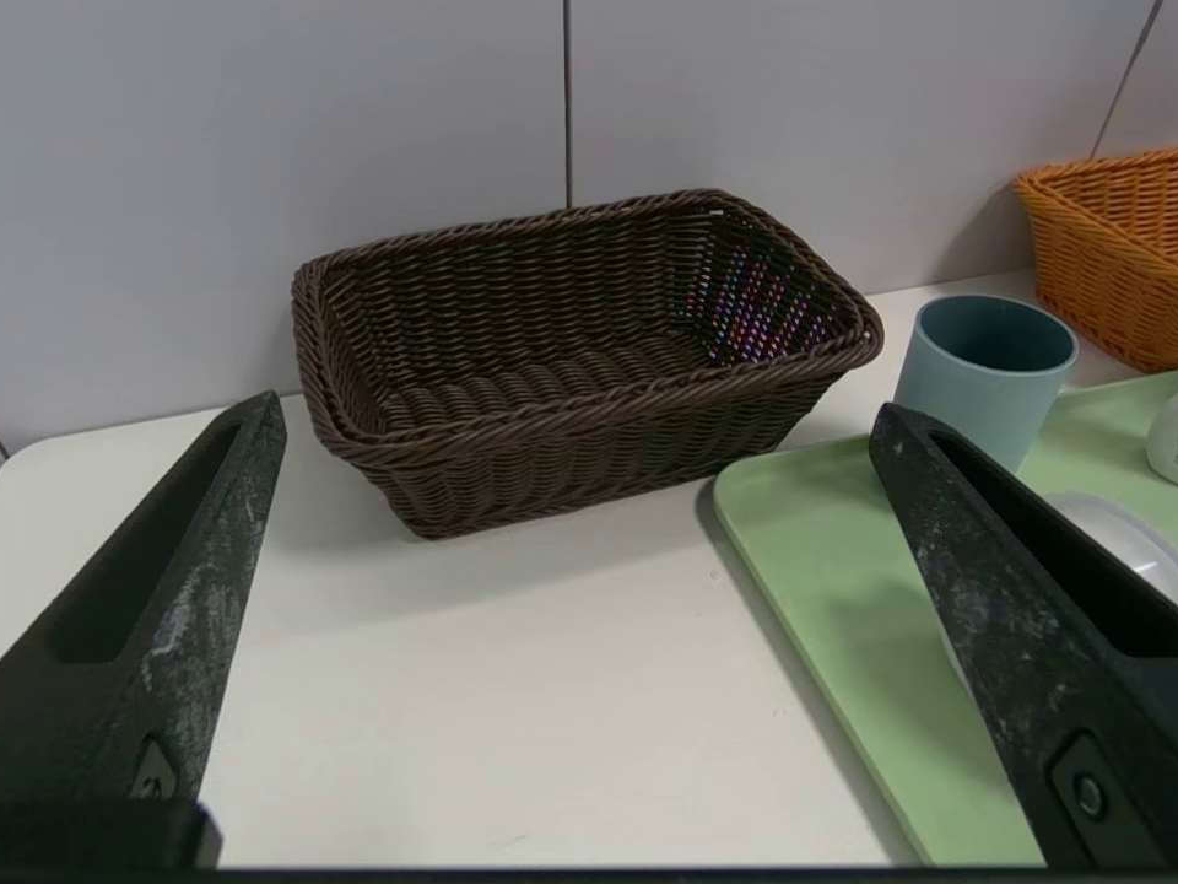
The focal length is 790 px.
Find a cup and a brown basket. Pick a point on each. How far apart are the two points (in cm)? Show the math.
Cup: pixel (992, 333), depth: about 41.0 cm
Brown basket: pixel (556, 357), depth: about 55.5 cm
Gap across the image: about 22.0 cm
Depth gap = 55.5 - 41.0 = 14.5 cm
Distance = sqrt(gap across the image^2 + depth gap^2) = sqrt(22.0^2 + 14.5^2) = 26.3 cm
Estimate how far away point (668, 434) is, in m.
0.412
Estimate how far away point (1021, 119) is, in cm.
54.7
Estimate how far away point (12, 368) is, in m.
0.500
